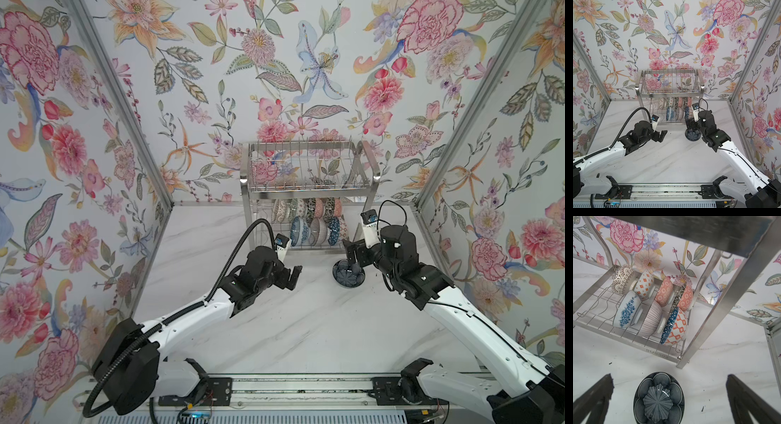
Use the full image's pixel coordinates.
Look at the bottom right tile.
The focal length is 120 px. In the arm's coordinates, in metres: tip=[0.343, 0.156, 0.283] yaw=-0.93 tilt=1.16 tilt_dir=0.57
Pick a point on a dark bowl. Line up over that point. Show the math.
Dark bowl: pixel (658, 400)
Spot straight below the gripper: (652, 404)
Gap right in the image ≈ 0.015 m
Gap up in the image ≈ 0.008 m
Image right, in the arm's axes = (cos(yaw), sin(yaw)) = (cos(-0.93), sin(-0.93)) = (0.598, -0.802)
Image up, in the arm's axes = (-sin(yaw), cos(yaw)) = (0.802, 0.598)
Move = gap right * image right + gap up * image up = 0.015 * (0.598, -0.802) + 0.008 * (0.802, 0.598) = (0.015, -0.007) m
New position = tip + move = (0.343, 0.156) + (0.015, -0.007) = (0.358, 0.149) m
Length of the move = sqrt(0.015^2 + (-0.007)^2) = 0.017 m
Lined up to begin with (within 0.02 m)? 0.017 < 0.02, so yes
